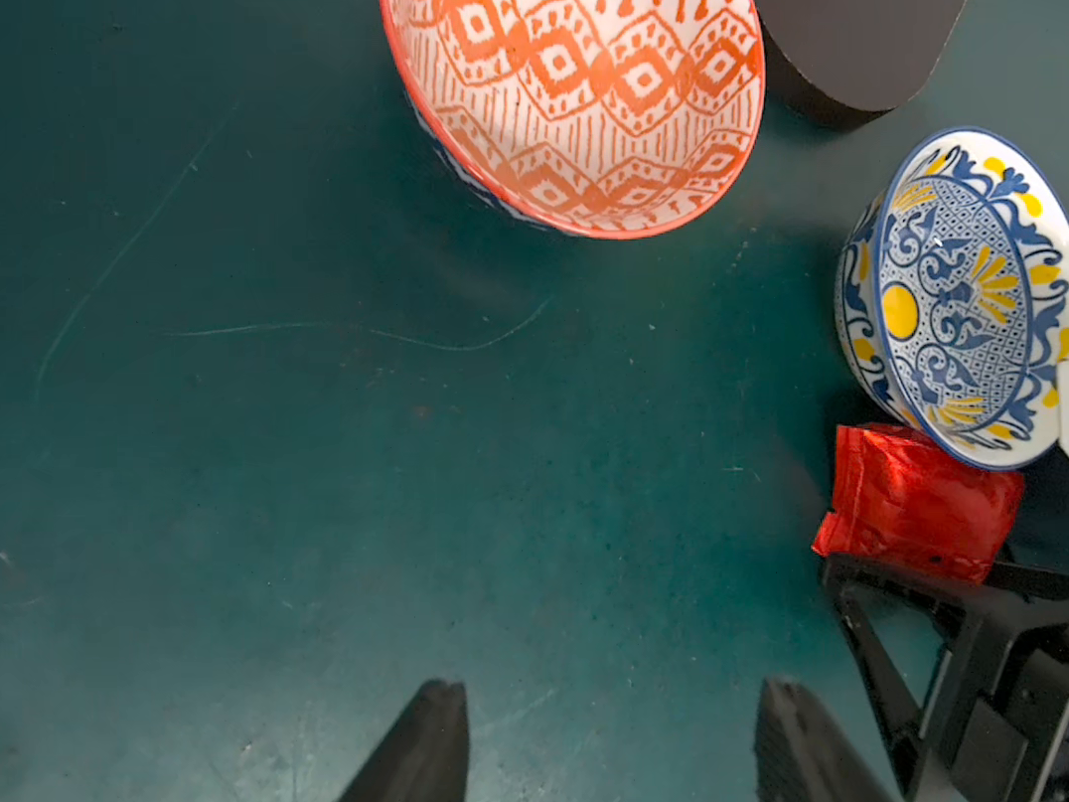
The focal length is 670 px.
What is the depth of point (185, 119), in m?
0.188
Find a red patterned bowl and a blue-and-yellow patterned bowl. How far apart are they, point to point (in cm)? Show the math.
Red patterned bowl: at (569, 19), depth ≈ 22.0 cm
Blue-and-yellow patterned bowl: at (960, 267), depth ≈ 28.0 cm
Gap across the image ≈ 17.4 cm
Depth gap = 28.0 - 22.0 = 6.0 cm
Straight-line distance = sqrt(gap across the image^2 + depth gap^2) = sqrt(17.4^2 + 6.0^2) = 18.4 cm
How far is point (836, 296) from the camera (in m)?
0.265
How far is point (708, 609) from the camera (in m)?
0.240
